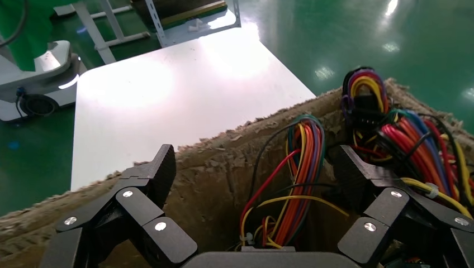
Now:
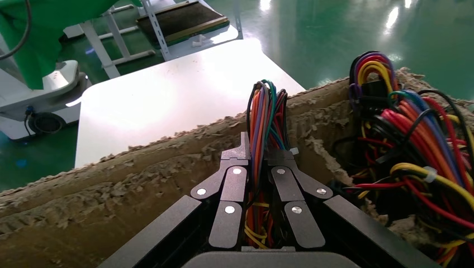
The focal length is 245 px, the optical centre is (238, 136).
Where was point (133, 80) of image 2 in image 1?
[129, 66]
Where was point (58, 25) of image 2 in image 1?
[49, 5]
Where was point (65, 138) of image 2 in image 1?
[58, 121]
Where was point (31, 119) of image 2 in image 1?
[22, 101]
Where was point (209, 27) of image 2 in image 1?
[206, 11]
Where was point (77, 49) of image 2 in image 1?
[68, 28]
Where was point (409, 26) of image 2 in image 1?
[408, 17]
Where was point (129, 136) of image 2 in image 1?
[128, 125]
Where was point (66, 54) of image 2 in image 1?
[56, 34]
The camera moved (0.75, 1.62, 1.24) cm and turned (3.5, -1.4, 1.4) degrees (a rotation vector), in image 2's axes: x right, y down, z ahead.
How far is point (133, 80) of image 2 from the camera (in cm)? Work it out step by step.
Same point in image 1: (129, 66)
Lens distortion: small
Corrected for the turn = (129, 66) rotated by (-3.5, 1.4, -1.4) degrees = (136, 85)
Parallax in y = 85 - 80 = 5 px, too small to triangulate
Depth by eye ≈ 79.1 cm
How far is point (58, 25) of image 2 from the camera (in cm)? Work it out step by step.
Same point in image 1: (49, 5)
Lens distortion: small
Corrected for the turn = (49, 5) rotated by (-3.5, 1.4, -1.4) degrees = (61, 30)
Parallax in y = 30 - 25 = 5 px, too small to triangulate
Depth by eye ≈ 109.6 cm
